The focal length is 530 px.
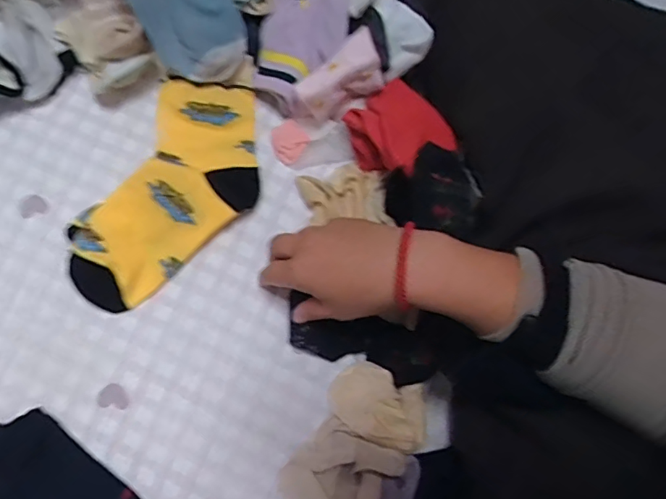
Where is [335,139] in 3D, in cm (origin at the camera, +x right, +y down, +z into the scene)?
(0.2, -10.3, 49.4)

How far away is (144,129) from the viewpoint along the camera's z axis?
18.98 inches

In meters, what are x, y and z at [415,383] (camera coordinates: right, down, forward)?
(0.070, 0.115, 0.457)

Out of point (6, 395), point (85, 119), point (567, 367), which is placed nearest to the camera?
point (567, 367)

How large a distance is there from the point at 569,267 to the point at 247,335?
0.848 feet

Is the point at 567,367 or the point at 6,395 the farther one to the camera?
the point at 6,395

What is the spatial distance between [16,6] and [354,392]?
45.5 cm

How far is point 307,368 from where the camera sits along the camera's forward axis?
459mm

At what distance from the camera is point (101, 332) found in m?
0.44

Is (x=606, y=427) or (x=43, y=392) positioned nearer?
(x=606, y=427)

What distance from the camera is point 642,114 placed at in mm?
497

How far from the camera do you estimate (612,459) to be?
38.4 centimetres

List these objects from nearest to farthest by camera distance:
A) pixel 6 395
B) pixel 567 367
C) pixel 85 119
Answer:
1. pixel 567 367
2. pixel 6 395
3. pixel 85 119

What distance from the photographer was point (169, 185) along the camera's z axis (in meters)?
0.44

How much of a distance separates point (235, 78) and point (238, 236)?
14.5cm

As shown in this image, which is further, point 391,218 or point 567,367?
point 391,218

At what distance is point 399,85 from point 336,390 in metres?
0.27

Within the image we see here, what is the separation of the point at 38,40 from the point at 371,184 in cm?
32.8

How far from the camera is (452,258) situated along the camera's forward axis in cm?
35.8

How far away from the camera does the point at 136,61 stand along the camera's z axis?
1.494 ft

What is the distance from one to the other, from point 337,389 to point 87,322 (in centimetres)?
22.4

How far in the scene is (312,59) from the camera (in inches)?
18.91

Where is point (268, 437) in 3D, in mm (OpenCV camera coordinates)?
(-55, 160, 444)
